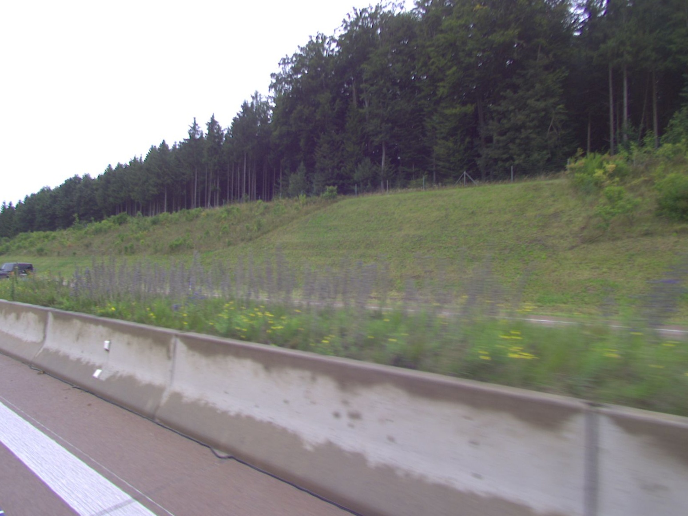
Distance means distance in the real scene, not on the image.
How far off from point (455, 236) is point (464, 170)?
67.5 feet

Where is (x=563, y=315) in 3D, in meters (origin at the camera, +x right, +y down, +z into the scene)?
(1.91, 0.49, 4.05)

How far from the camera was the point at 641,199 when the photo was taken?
92.3 ft

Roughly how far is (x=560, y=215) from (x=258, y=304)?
32.2 metres

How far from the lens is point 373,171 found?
199 feet

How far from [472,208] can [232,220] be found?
39.2 meters

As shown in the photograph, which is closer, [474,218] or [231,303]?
[231,303]

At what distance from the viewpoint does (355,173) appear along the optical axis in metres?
62.6

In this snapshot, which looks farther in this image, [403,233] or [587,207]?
[403,233]

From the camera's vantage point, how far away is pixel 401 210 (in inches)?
1797

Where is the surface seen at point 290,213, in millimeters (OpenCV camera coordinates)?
(-7257, -5796, 59084)

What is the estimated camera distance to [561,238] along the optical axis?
97.9 ft

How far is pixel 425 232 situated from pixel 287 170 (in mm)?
43638

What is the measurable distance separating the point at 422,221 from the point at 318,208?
62.4ft

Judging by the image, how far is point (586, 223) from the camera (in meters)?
30.6

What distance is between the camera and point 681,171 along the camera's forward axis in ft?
93.1

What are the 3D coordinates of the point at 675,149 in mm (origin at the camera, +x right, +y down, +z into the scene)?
(24658, -7901, 35130)

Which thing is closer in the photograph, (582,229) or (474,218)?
(582,229)

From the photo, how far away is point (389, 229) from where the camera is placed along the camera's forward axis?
4127 cm

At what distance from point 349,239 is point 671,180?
957 inches

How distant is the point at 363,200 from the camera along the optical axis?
181ft

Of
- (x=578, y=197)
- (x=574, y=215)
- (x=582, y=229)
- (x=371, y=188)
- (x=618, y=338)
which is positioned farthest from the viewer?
(x=371, y=188)

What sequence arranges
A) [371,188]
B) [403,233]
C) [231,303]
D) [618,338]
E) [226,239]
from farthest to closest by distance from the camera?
[371,188] → [226,239] → [403,233] → [231,303] → [618,338]
